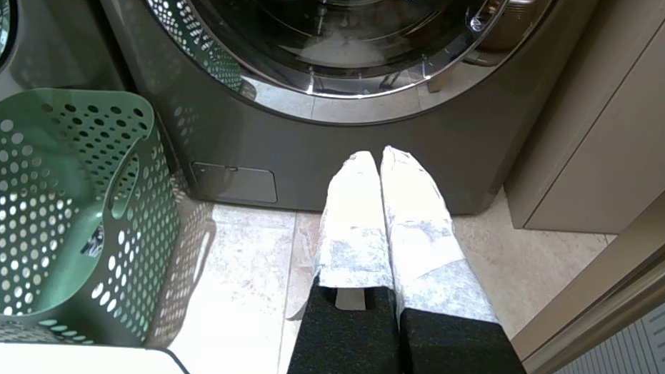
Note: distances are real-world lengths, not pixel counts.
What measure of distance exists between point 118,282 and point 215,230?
1.058ft

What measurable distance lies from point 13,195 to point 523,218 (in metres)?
0.976

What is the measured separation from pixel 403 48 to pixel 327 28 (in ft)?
0.364

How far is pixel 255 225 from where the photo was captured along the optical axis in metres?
0.992

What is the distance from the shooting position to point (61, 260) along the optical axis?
0.910 m

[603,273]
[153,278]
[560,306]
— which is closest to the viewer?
[603,273]

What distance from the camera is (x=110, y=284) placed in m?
0.642

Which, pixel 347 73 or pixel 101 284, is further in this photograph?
pixel 347 73

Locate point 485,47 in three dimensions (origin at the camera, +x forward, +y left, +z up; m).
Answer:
(0.629, -0.211, 0.193)

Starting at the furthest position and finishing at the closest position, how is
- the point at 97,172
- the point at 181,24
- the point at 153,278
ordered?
the point at 97,172 → the point at 153,278 → the point at 181,24

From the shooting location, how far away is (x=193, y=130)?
0.828 m

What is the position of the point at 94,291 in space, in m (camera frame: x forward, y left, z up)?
(0.601, 0.310, -0.136)

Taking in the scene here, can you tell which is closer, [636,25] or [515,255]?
[636,25]

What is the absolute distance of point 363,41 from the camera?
645mm

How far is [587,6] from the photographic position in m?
0.593

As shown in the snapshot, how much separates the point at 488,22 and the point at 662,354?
0.438 metres

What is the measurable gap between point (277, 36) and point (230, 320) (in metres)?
0.524

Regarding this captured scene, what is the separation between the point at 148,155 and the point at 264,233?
329 millimetres

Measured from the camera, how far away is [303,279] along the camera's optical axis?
0.921 m

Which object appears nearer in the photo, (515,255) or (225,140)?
(225,140)

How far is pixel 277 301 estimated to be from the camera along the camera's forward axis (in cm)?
89.1

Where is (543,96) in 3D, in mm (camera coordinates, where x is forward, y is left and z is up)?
(726, -337, 145)

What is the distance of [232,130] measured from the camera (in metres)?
0.811
